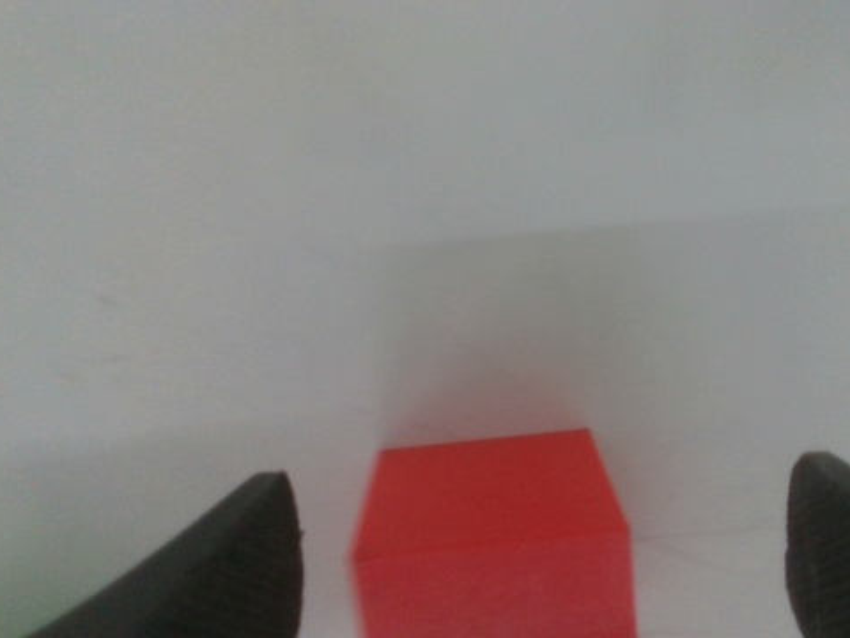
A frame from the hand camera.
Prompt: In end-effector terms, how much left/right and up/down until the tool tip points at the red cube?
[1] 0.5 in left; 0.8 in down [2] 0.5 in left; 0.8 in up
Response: 1

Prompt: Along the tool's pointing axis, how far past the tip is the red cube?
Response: 0.7 in

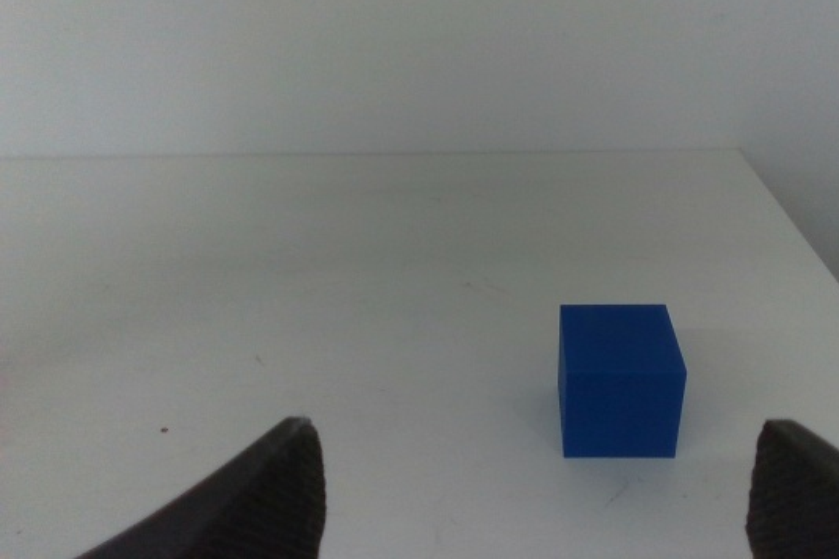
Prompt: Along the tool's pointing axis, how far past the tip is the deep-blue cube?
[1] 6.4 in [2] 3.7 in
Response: 1

